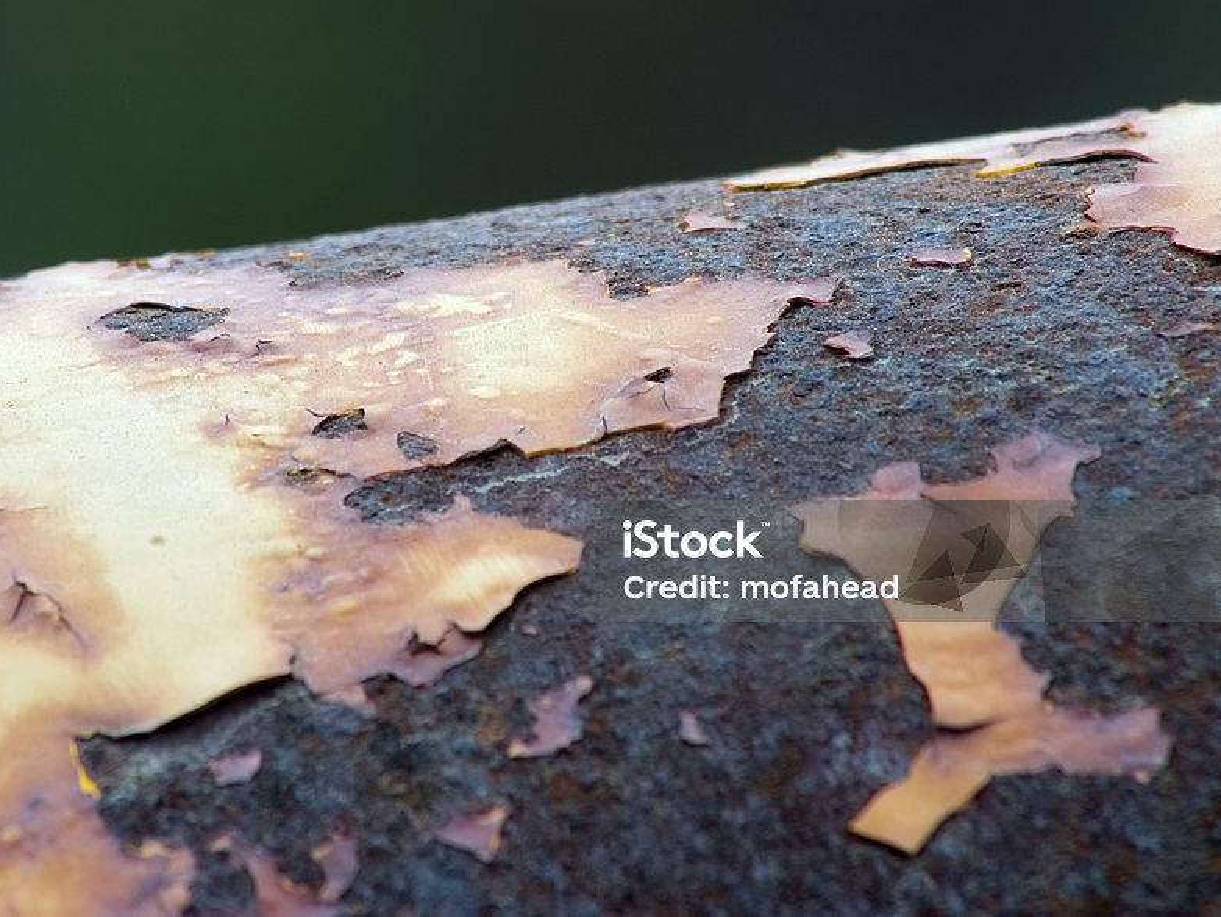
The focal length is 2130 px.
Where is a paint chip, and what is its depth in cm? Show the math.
Position in the image: (971, 644)
Edge pixels: (943, 485), (1000, 772)
Apparent span = sqrt((1000 - 943)^2 + (772 - 485)^2) = 293 px
Physical span ≈ 1.8 cm
Depth = focal length * physical span / apparent span = 2130 * 1.8 / 293 = 13.1 cm
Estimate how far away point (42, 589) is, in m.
0.14
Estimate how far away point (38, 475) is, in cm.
15.0
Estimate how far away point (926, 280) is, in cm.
16.0
